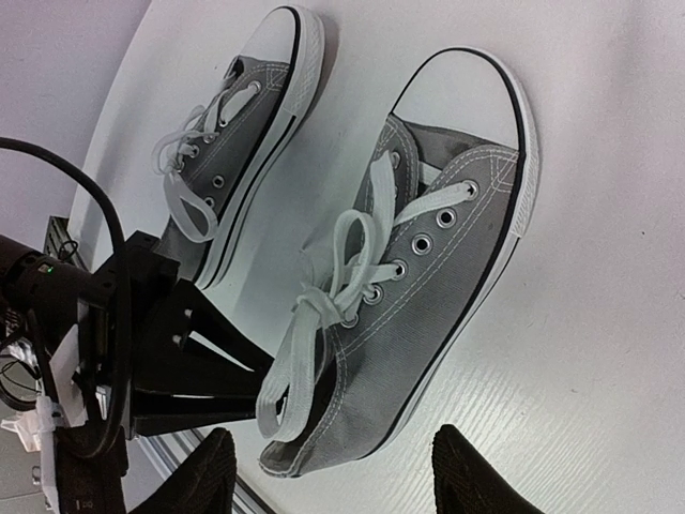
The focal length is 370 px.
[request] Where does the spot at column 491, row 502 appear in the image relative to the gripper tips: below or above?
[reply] Below
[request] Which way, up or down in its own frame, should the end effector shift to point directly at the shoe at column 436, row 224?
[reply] Up
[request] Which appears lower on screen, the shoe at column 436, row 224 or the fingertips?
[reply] The fingertips
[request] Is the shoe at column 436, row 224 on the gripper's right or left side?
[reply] Right
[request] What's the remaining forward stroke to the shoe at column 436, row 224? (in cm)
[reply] About 9.2 centimeters
